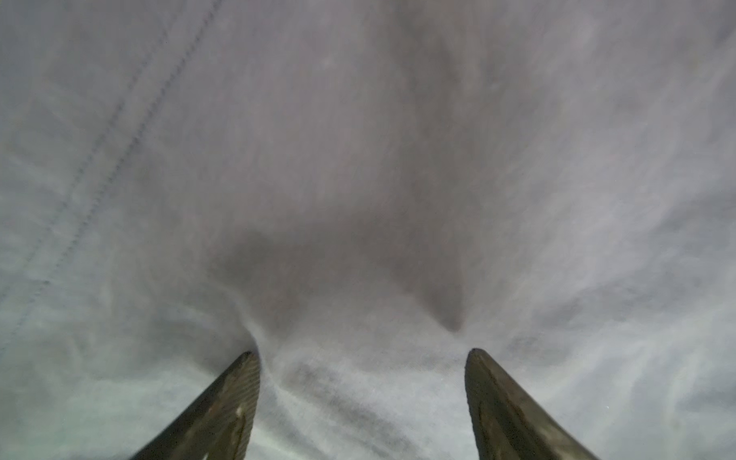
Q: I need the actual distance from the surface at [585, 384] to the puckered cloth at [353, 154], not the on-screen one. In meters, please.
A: Approximately 0.142 m.
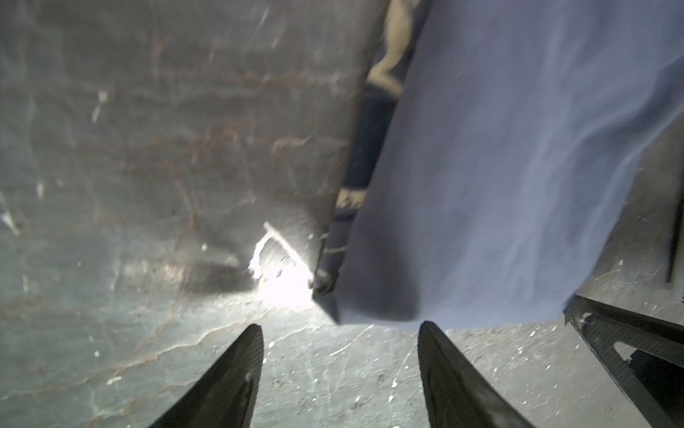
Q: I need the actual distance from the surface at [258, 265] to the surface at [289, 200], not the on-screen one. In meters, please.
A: Approximately 0.030 m.
